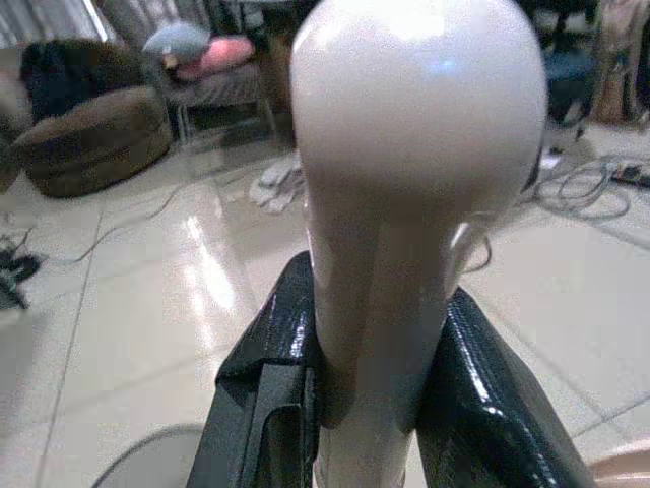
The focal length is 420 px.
Operator: Please identify which of the point at <60, 406> and the point at <604, 216> is nearest the camera. Tell me briefly.
Robot: The point at <60, 406> is closer.
Operator: Which sits in front relative to the camera, the point at <348, 376> or the point at <523, 332>? Tell me briefly.
Robot: The point at <348, 376>, I think.
Operator: Compared with the point at <589, 207>, is the point at <364, 390> closer to the camera? Write 1 for yes and 0 for no.
Robot: 1
Operator: What is the distance between the point at <364, 390> and the point at <589, 207>, measured point to point? Tell me briefly.
Robot: Straight line: 131.2cm.
Operator: Can you tell how far the point at <365, 448> is from the camera? Tell me briefly.
Robot: It's about 7.6cm away.
